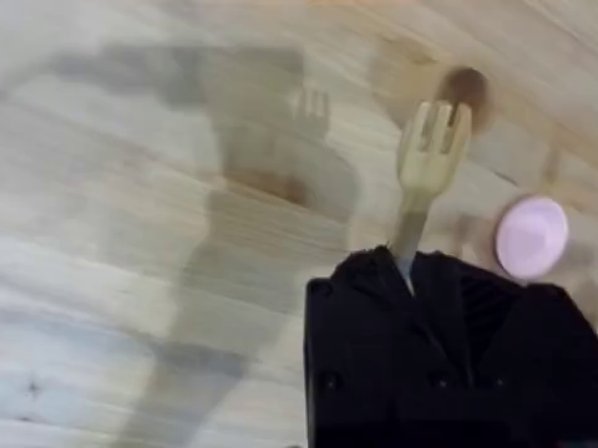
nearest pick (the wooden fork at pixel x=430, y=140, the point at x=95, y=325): the wooden fork at pixel x=430, y=140
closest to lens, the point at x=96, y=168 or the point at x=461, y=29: the point at x=96, y=168
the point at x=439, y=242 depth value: 416 mm
